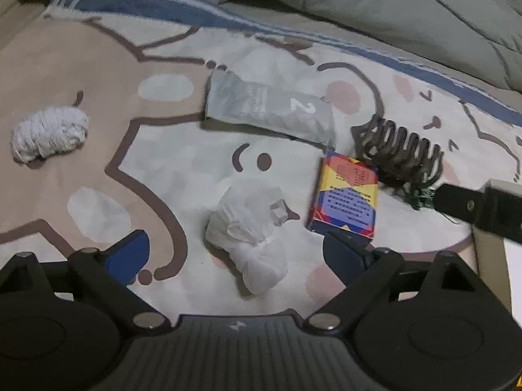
Starting from the grey packet at (233, 101), which way in the image do you go to reach the colourful small box at (349, 187): up or down?
down
Keeping the grey packet at (233, 101) where it is, which way must the colourful small box at (349, 187) be moved to reach it, right or left?
left
